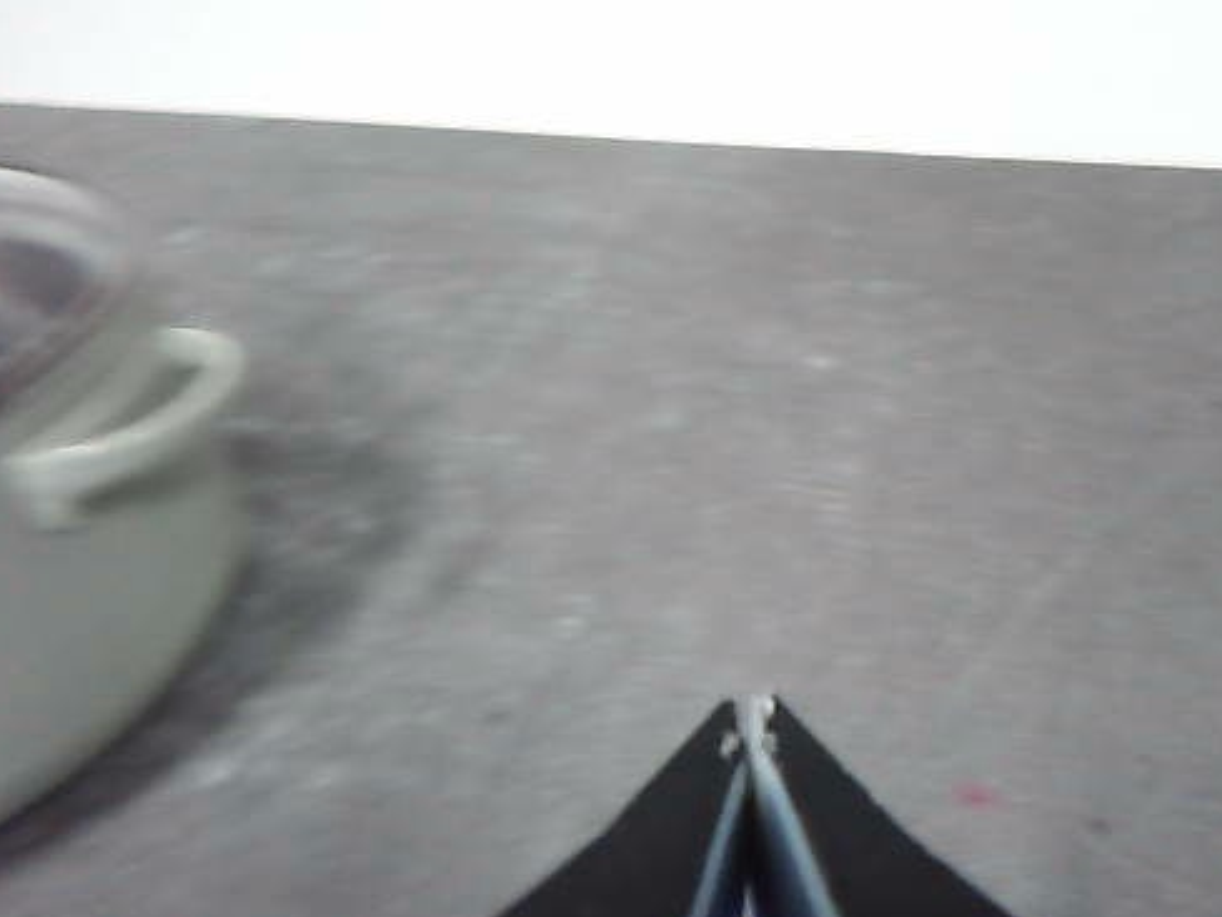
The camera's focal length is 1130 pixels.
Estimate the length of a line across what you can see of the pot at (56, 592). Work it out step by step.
True span ~ 19.0 cm
Opposite edges: (90, 194), (90, 757)
Apparent span = 757 - 194 = 563 px
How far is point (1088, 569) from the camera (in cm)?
42.8
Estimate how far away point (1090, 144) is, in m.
0.736
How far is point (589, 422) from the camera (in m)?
0.518
